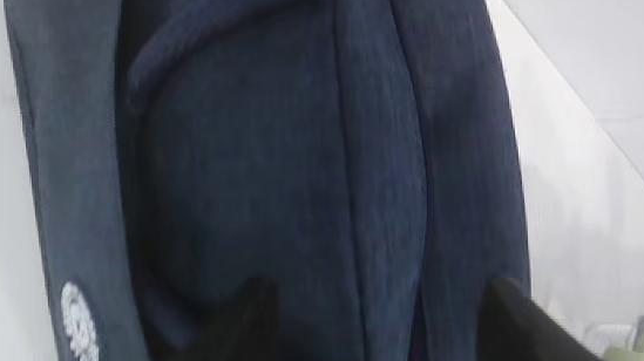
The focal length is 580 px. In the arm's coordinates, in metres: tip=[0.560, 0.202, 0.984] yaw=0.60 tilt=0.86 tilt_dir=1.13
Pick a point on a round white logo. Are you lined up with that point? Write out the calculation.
Round white logo: pixel (76, 313)
Spot straight below the gripper: (208, 275)
Offset right in the picture ≈ -0.009 m
Offset up in the picture ≈ -0.023 m
Picture right, in the arm's axes = (cos(yaw), sin(yaw)) = (cos(0.60), sin(0.60)) = (0.825, 0.565)
Picture up, in the arm's axes = (-sin(yaw), cos(yaw)) = (-0.565, 0.825)
Move = offset right × picture right + offset up × picture up = -0.009 × (0.825, 0.565) + (-0.023) × (-0.565, 0.825) = (0.006, -0.024) m
Goal = tip + move = (0.560, 0.202) + (0.006, -0.024) = (0.566, 0.178) m
Length of the move = √(0.006² + (-0.024)²) = 0.025 m
Lined up (within 0.02 m)? 0.025 ≥ 0.02, so no
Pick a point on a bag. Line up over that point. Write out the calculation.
Bag: pixel (261, 87)
Spot straight below the gripper: (208, 275)
Offset right in the picture ≈ 0.000 m
Offset up in the picture ≈ 0.053 m
Picture right, in the arm's axes = (cos(yaw), sin(yaw)) = (cos(0.60), sin(0.60)) = (0.825, 0.565)
Picture up, in the arm's axes = (-sin(yaw), cos(yaw)) = (-0.565, 0.825)
Move = offset right × picture right + offset up × picture up = 0.000 × (0.825, 0.565) + 0.053 × (-0.565, 0.825) = (-0.030, 0.044) m
Goal = tip + move = (0.560, 0.202) + (-0.030, 0.044) = (0.530, 0.246) m
Length of the move = √((-0.030)² + 0.044²) = 0.053 m
Lined up already (within 0.02 m)? 0.053 ≥ 0.02, so no
